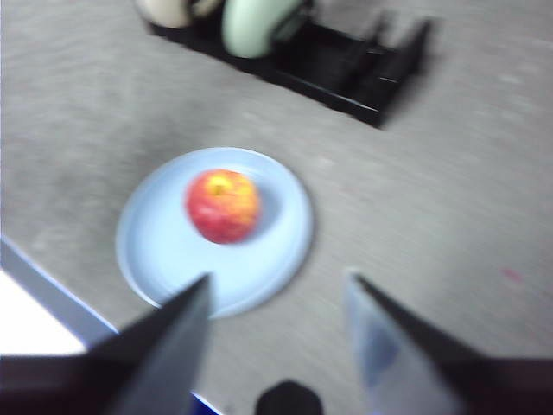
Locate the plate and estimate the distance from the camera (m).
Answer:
(276,242), 0.417 m

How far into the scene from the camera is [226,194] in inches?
13.98

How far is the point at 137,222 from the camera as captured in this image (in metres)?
0.45

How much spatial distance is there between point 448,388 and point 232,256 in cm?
35.9

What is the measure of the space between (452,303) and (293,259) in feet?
0.52

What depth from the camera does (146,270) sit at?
0.42 m

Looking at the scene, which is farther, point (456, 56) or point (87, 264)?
point (456, 56)

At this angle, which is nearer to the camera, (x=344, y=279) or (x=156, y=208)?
(x=344, y=279)

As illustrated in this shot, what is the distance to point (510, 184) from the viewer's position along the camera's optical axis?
0.43 metres

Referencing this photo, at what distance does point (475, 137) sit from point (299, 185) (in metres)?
0.21

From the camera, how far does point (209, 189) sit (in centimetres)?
35.3

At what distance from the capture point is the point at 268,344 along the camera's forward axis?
373mm

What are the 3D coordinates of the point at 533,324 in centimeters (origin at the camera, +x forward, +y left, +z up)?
(35.8, -22.9, -10.9)

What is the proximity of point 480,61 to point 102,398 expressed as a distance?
582 millimetres

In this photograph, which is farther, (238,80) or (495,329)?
(238,80)

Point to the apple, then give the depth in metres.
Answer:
(223, 205), 0.354 metres

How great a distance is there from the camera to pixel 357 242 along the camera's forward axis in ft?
1.36

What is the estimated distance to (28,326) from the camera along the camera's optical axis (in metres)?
0.40

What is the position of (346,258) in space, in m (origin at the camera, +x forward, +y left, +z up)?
(0.408, -0.066, -0.054)
